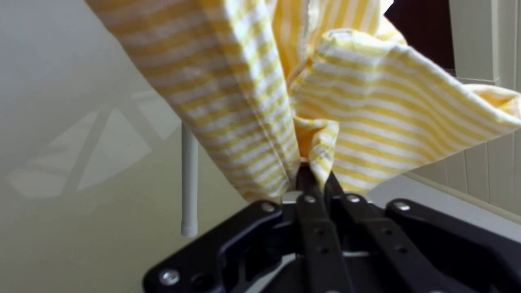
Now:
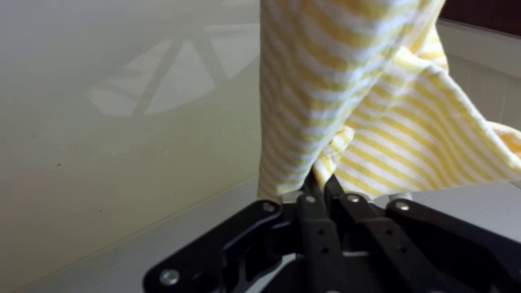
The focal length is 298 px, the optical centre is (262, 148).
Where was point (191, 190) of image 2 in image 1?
[140, 263]
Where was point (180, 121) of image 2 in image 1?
[118, 190]
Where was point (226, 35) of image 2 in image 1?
[154, 99]
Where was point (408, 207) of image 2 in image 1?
on the gripper
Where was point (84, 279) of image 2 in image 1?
out of view
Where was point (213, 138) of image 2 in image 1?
[157, 202]
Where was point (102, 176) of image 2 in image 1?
[32, 268]
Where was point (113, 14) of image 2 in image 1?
[31, 94]
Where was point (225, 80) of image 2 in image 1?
[159, 142]
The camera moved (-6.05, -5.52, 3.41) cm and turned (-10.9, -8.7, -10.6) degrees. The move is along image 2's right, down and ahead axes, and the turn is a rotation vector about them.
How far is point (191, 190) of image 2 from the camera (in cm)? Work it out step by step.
Same point in image 1: (140, 263)
Lens distortion: small
Corrected for the turn = (140, 263) rotated by (10.9, 8.7, 10.6) degrees = (182, 180)
Parallax in y = 180 - 190 = -10 px
Pixels from centre = 180 - 148 = 32 px
Depth = (focal length * move down - pixels from centre * move ahead) / parallax = (298 * (-5.52) - 32 * 3.41) / (-10) = (-1644.96 - 109.12) / (-10) = -1754.08 / (-10) = 175.4 cm
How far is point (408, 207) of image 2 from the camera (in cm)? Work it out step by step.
Same point in image 1: it moves with the camera, so can't triangulate
Estimated depth ~ 11.8 cm
